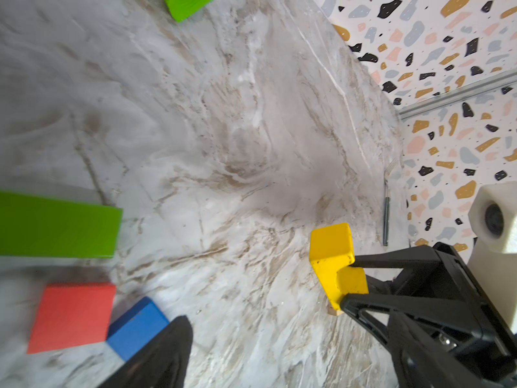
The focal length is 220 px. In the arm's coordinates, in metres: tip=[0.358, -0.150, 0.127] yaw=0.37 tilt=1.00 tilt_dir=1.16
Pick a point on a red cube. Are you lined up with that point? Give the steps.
Red cube: pixel (73, 313)
Where the gripper would land if lowered straight down: (176, 292)
Gap right in the image ≈ -0.059 m
Gap up in the image ≈ 0.000 m
Image right, in the arm's axes = (cos(yaw), sin(yaw)) = (cos(0.37), sin(0.37)) = (0.932, 0.362)
Image up, in the arm's axes = (-sin(yaw), cos(yaw)) = (-0.362, 0.932)
Move = gap right × image right + gap up × image up = -0.059 × (0.932, 0.362) + 0.000 × (-0.362, 0.932) = (-0.055, -0.021) m
New position = tip + move = (0.358, -0.150) + (-0.055, -0.021) = (0.303, -0.171) m
Distance to move = √((-0.055)² + (-0.021)²) = 0.059 m
Lined up (within 0.02 m)? 0.059 ≥ 0.02, so no
